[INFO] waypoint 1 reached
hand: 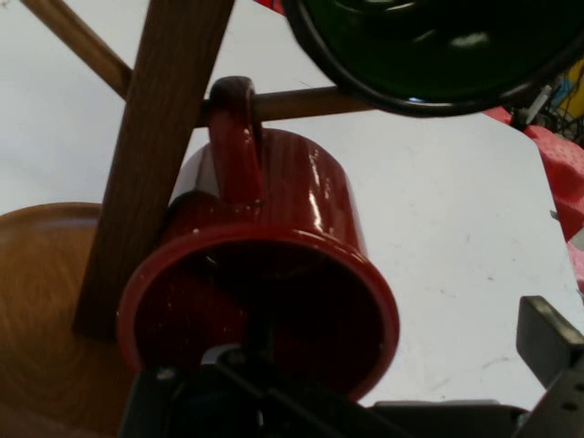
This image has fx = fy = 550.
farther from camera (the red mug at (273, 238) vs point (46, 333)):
point (46, 333)
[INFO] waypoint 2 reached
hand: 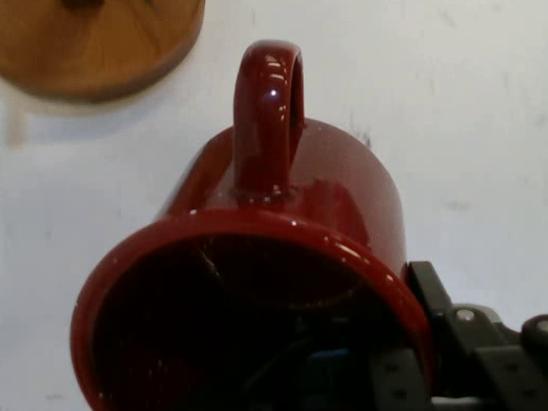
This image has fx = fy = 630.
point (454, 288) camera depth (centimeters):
32
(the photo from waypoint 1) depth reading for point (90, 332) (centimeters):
24
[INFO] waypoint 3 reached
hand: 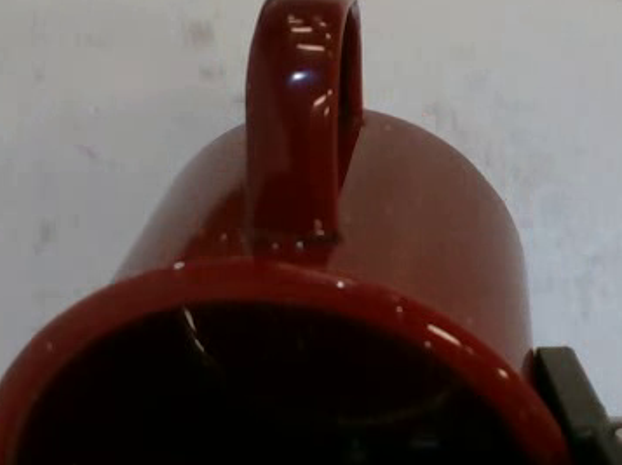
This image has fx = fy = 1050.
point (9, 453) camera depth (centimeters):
15
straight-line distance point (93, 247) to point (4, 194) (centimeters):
3
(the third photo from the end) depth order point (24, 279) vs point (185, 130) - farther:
point (24, 279)
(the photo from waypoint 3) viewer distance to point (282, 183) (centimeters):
14
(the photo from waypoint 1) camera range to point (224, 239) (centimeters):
17
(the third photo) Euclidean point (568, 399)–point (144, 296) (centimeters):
6
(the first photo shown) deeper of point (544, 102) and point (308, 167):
point (544, 102)
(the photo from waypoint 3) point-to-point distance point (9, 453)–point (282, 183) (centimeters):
6
